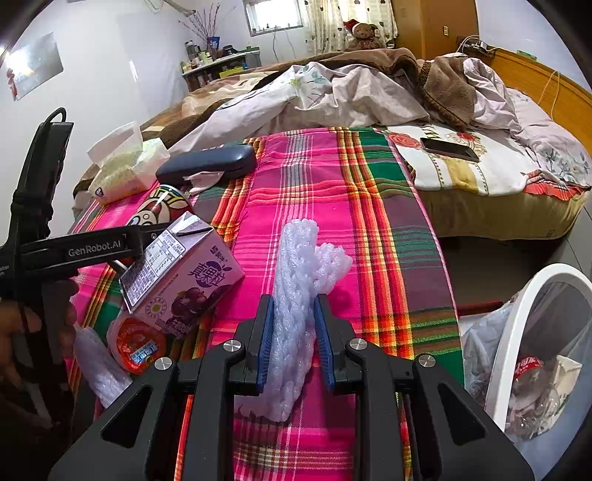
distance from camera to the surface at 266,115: 45 centimetres
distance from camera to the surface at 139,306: 10 centimetres
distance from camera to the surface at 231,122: 43 centimetres
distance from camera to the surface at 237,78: 114 centimetres
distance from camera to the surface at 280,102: 44 centimetres
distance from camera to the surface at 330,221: 18 centimetres
